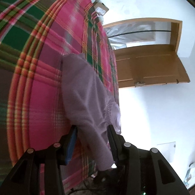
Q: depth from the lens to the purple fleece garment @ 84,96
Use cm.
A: 14.6 centimeters
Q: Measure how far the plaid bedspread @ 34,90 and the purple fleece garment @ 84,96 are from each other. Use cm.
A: 7.9 centimeters
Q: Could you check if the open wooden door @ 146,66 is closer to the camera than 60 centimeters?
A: no
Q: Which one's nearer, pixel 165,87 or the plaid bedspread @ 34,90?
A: the plaid bedspread @ 34,90
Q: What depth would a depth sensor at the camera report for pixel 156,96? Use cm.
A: 143.6 centimeters
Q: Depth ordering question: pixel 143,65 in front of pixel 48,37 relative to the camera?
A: no
